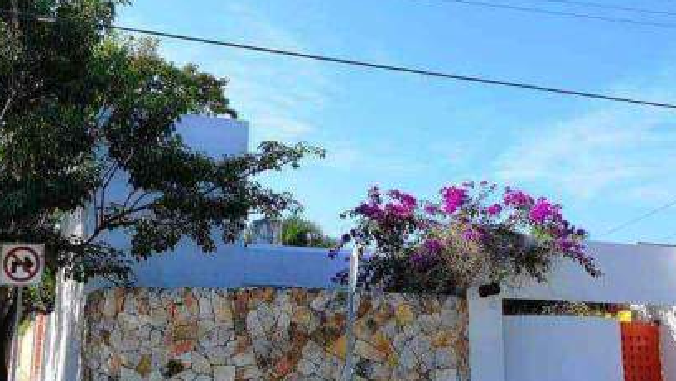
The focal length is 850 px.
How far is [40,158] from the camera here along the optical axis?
11.8m

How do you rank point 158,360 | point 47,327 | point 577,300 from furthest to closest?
point 47,327, point 577,300, point 158,360

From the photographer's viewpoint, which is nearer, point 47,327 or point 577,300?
point 577,300

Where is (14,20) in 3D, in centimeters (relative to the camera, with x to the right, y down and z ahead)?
(-452, -237, 1156)

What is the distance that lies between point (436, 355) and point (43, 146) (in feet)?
21.1

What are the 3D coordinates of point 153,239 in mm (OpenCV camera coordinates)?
(-2860, 756, 13019)

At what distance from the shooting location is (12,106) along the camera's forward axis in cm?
1240

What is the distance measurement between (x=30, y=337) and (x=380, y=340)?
27.3 meters

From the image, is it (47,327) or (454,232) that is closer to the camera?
(454,232)

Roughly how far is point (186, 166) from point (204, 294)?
195 cm

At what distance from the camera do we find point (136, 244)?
1295 cm

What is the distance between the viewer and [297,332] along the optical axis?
1199 cm

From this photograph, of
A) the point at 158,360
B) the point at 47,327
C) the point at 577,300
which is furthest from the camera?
the point at 47,327

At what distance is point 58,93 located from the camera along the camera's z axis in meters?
12.3

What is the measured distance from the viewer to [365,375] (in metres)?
12.2

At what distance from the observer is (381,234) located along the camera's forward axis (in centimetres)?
1374

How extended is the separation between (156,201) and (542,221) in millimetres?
5976

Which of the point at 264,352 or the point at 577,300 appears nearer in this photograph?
the point at 264,352

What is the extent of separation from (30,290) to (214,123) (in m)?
8.32

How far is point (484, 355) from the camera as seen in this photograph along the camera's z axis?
13.3 m

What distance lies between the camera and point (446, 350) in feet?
42.3

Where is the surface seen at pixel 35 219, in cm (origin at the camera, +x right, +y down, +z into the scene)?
(-440, 42, 1216)

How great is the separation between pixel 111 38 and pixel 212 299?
15.6 feet
